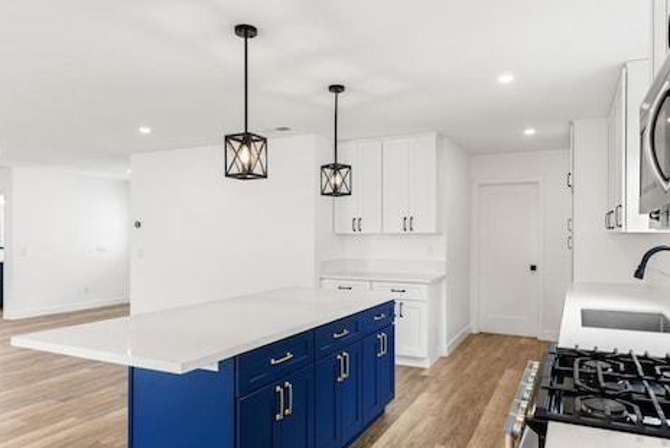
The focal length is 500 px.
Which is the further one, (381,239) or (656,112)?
(381,239)

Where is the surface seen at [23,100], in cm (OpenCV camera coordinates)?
(-246, -97, 399)

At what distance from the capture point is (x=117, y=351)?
1.79m

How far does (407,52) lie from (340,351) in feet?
5.86

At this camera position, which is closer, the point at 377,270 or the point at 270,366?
the point at 270,366

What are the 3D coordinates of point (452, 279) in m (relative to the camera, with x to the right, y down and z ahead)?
(1.30, 0.62, 5.45)

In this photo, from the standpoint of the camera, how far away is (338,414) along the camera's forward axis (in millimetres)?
2783

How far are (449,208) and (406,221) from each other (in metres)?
0.56

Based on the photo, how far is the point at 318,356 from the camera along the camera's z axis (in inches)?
101

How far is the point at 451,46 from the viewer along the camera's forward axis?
2.85 m

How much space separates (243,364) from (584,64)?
272 centimetres

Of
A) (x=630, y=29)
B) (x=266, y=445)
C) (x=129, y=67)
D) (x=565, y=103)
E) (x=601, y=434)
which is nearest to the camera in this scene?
(x=601, y=434)

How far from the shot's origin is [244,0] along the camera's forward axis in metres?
2.31

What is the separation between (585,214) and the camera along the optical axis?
447 centimetres

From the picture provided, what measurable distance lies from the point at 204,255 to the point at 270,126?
191cm

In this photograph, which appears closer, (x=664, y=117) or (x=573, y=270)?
(x=664, y=117)

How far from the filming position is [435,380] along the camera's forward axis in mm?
4343

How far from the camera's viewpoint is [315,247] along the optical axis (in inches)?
202

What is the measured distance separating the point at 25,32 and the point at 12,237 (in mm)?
6009

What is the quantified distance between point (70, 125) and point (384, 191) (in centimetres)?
320

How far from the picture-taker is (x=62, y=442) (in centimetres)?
307

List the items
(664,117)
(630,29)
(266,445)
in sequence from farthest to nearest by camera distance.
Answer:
(630,29), (266,445), (664,117)

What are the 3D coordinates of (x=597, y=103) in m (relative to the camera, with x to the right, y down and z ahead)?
(2.09, -0.96, 3.96)
